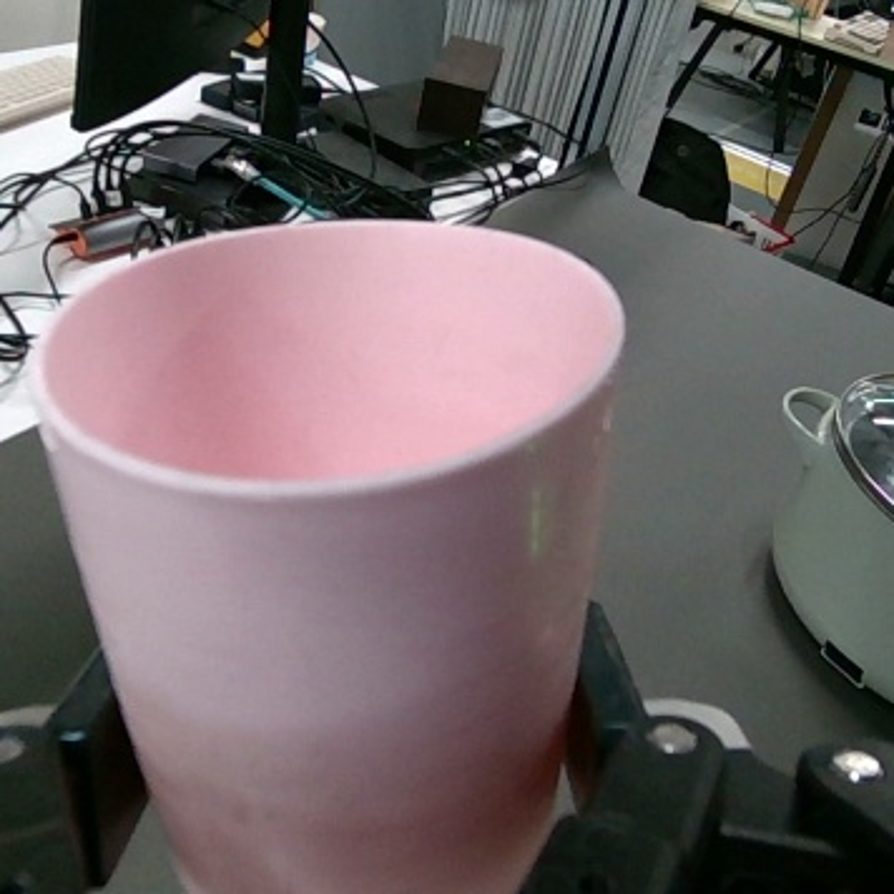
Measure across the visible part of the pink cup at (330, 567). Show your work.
Real span ≈ 5.6 cm
Edges: (81, 567), (591, 567)
Span in pixels = 591 − 81 = 510 px
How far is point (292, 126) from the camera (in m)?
1.07
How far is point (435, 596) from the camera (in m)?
0.09
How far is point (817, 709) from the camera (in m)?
0.63
